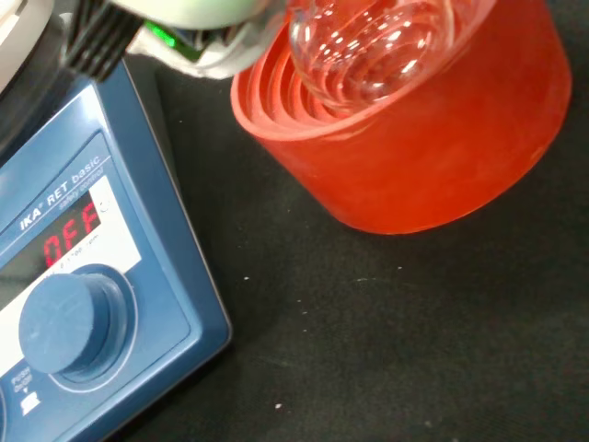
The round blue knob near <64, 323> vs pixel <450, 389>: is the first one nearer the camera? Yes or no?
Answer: no
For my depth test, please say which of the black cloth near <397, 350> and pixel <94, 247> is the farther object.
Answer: pixel <94, 247>
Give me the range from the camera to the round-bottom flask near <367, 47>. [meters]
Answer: 0.164 m
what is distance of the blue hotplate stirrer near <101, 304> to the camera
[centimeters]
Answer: 17.1 cm
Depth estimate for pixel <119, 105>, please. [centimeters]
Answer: 22.9 cm
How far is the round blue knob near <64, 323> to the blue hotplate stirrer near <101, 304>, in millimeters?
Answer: 12 mm
